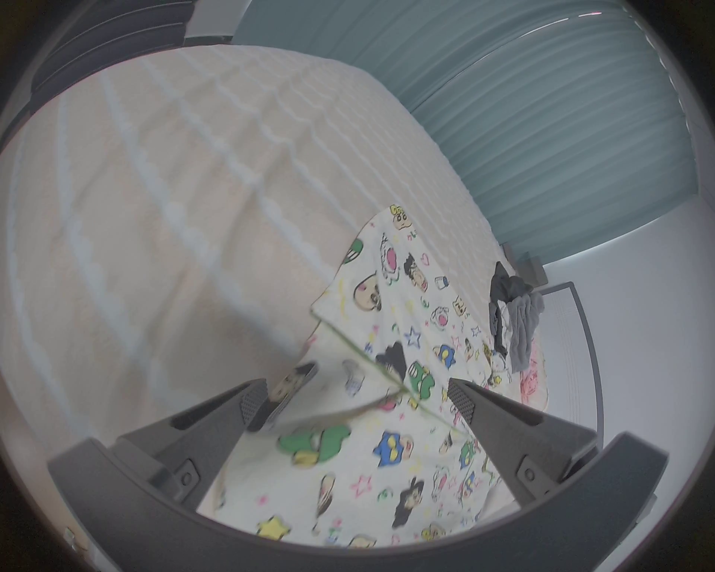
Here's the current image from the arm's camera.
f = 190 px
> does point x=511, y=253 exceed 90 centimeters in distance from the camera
Yep
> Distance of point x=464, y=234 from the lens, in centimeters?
Around 56 centimeters
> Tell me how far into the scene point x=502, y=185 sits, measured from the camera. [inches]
Around 43 inches
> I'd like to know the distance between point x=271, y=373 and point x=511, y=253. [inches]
Around 78 inches
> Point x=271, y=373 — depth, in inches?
Around 5 inches
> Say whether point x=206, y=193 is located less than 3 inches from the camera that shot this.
Nope
